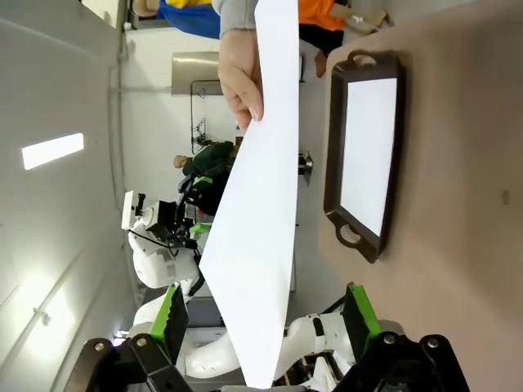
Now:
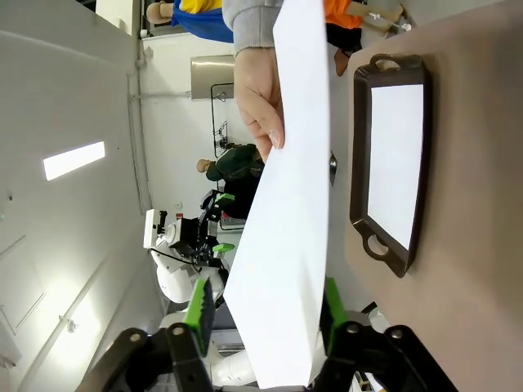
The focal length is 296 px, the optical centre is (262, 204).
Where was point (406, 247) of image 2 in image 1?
[378, 235]
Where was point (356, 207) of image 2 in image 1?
[330, 198]
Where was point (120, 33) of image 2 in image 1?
[104, 24]
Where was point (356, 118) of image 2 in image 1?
[332, 112]
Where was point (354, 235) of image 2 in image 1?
[327, 225]
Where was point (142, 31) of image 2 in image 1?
[126, 24]
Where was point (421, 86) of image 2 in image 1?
[394, 79]
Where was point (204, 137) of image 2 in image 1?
[182, 133]
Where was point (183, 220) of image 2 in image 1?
[161, 202]
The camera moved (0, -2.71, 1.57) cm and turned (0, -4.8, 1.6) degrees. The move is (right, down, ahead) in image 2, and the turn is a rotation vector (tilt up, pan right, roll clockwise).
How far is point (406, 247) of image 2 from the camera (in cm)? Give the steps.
Same point in image 1: (378, 235)
Lens distortion: too large to triangulate
Depth ~ 50.5 cm
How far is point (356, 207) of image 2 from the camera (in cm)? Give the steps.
Same point in image 1: (330, 198)
Lens distortion: small
With the camera's turn undone = (330, 198) rotated by (0, 4.8, -1.6) degrees = (356, 196)
Shift in y = 196 - 207 = -11 px
Pixels from centre = 196 - 204 = -8 px
Depth = (focal length * move down - pixels from centre * move ahead) / shift = (296 * (-2.71) - (-8) * 1.57) / (-11) = (-802.16 - (-12.56)) / (-11) = -789.6 / (-11) = 71.8 cm
